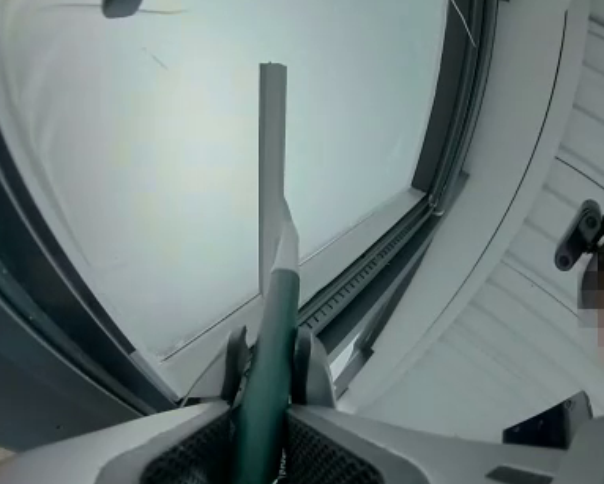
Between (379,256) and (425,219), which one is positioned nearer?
(379,256)

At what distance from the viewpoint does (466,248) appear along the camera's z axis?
1328mm

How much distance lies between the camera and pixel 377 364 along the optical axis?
218.1cm

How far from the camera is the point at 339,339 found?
0.324 meters

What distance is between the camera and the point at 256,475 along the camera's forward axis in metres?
0.064

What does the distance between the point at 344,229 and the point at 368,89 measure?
0.241 meters

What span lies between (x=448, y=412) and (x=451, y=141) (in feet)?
8.591

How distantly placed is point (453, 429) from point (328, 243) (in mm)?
2919

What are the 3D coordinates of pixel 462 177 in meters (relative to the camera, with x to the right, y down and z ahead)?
(0.803, -0.343, 1.126)

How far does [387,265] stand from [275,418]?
0.407 metres

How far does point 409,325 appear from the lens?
5.882ft

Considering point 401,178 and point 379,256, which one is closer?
point 379,256

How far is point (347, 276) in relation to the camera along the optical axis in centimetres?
37.2

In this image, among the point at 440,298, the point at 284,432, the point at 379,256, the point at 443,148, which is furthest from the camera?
the point at 440,298

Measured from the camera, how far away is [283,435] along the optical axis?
79 millimetres

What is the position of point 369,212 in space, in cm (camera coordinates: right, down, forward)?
(14.7, -6.7, 52.8)

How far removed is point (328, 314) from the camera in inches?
12.61

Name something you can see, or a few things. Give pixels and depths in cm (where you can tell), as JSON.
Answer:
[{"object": "glass", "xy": [226, 126]}, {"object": "green handle", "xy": [265, 361], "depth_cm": 9.6}]
